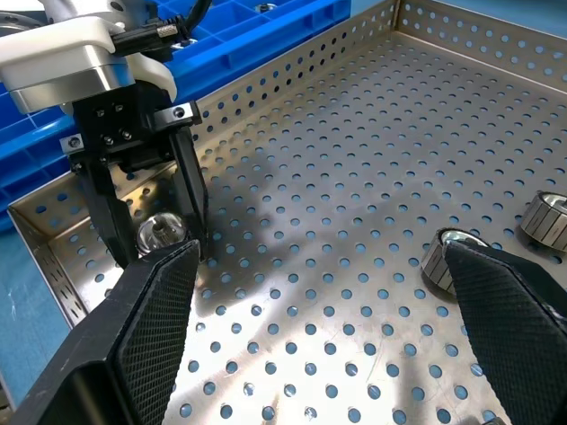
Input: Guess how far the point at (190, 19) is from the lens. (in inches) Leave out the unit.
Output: 7.4
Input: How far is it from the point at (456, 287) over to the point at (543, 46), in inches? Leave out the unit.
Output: 12.5
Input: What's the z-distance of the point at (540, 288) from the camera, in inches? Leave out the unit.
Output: 2.7
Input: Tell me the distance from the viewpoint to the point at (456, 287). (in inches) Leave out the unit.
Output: 3.7
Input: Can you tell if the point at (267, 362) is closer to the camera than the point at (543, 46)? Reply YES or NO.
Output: YES
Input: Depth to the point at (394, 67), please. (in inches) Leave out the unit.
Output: 13.5
